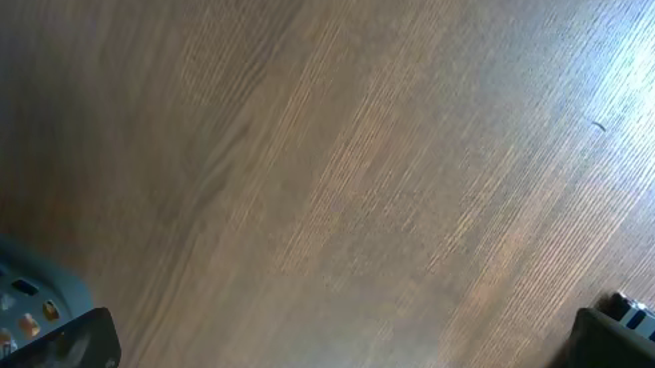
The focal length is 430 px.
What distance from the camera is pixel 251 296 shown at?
387mm

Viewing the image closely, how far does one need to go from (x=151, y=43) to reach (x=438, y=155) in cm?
24.0

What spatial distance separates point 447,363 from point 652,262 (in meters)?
0.18

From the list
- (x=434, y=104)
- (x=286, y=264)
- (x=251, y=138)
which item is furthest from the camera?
(x=286, y=264)

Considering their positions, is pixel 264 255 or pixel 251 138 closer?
pixel 251 138

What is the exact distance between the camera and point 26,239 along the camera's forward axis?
1.354 feet

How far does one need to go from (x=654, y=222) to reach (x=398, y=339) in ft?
0.72

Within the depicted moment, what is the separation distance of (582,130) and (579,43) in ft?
0.20

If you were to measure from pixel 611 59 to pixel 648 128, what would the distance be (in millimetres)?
58

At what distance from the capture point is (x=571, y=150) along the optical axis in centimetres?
30.8

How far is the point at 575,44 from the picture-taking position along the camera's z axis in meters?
0.29

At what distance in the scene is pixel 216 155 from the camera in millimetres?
357

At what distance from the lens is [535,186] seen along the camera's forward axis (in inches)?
12.56

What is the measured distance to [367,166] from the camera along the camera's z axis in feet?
1.11

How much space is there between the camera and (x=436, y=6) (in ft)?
0.98

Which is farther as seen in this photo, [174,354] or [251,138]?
[174,354]

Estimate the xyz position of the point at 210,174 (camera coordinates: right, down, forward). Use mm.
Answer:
(-96, -8, 363)

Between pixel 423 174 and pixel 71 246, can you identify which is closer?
pixel 423 174

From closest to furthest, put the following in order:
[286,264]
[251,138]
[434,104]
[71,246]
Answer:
[434,104] < [251,138] < [286,264] < [71,246]

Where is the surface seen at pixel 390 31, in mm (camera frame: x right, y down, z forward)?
(46, -111, 308)

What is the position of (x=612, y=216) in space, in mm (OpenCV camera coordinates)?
(216, 25, 315)

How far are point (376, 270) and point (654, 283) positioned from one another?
21.6cm

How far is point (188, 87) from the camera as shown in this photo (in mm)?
346
